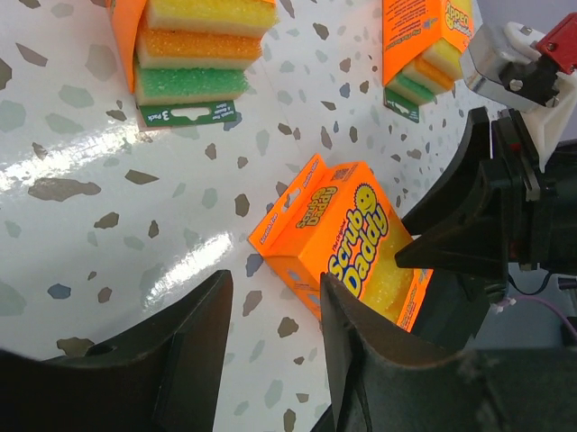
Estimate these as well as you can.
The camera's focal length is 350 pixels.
Relative to the orange smiley-sponge pack @ <341, 229>, the thick sponge pack @ <249, 18> is on the left in the image.
Vertical direction of the orange smiley-sponge pack @ <341, 229> from the thick sponge pack @ <249, 18> in the frame: down
